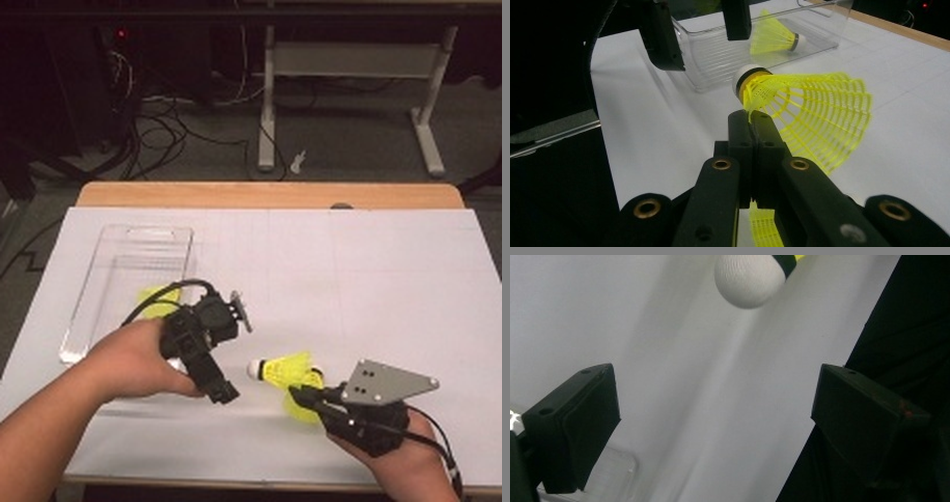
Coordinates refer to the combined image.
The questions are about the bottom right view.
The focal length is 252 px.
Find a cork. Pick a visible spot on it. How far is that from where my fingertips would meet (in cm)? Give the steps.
Where the fingertips would meet: at (716, 382), depth: about 10.8 cm
Cork: at (749, 277), depth: about 8.6 cm
Forward = object depth - fingertip depth = 8.6 - 10.8 = -2.2 cm
Right of the fingertips: about 1.1 cm
Down from the fingertips: about -3.6 cm
Straight-line distance = sqrt(forward^2 + right^2 + down^2) = sqrt((-2.2)^2 + 1.1^2 + (-3.6)^2) = 4.4 cm
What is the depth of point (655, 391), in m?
0.182
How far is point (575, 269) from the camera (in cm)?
16.2
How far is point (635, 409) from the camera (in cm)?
18.2
